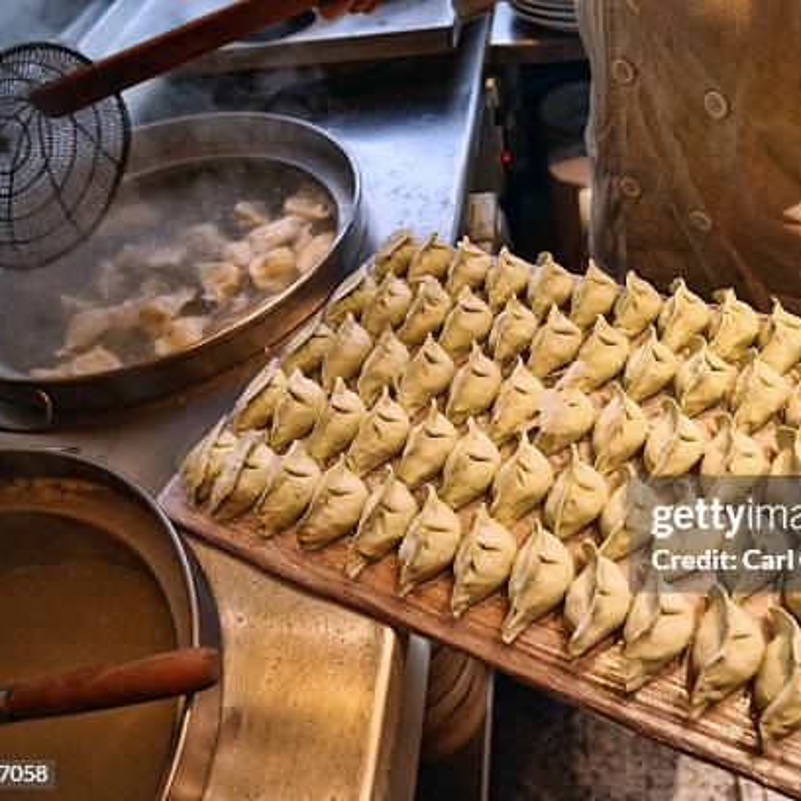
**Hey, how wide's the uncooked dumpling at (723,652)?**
About 1.8 inches.

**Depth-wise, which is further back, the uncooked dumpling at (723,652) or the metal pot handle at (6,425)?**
The metal pot handle.

